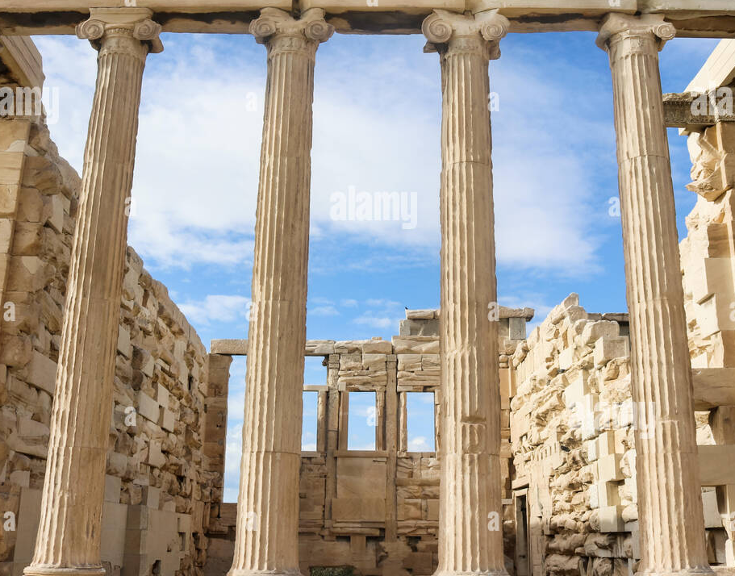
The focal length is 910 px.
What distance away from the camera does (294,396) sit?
1244 cm

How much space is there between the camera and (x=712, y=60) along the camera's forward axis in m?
16.6

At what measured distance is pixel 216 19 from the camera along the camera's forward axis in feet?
46.2

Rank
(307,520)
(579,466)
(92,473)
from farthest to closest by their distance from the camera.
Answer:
(307,520) → (579,466) → (92,473)

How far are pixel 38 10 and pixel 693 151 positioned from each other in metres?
11.8

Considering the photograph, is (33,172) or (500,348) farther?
(500,348)

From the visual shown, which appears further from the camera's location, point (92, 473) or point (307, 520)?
point (307, 520)

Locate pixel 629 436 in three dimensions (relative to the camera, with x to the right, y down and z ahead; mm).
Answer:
(4173, 2364, 14539)

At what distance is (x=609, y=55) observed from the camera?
46.2ft

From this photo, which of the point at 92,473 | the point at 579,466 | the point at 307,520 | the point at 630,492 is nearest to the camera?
the point at 92,473

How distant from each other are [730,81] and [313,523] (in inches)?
602

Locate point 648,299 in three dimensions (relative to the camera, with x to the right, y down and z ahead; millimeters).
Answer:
(3914, 162, 12645)

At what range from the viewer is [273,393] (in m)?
12.4

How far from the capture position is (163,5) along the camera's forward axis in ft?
45.1

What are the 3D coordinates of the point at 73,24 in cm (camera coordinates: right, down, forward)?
(-467, -417, 1423)

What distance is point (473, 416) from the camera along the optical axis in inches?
478

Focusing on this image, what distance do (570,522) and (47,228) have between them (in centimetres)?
1118

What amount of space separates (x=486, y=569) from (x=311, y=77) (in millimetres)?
7469

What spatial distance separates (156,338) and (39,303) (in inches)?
178

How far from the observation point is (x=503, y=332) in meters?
26.7

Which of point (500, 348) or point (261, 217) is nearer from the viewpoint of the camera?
point (261, 217)

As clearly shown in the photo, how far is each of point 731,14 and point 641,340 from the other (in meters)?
5.48

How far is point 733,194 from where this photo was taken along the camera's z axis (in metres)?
16.0
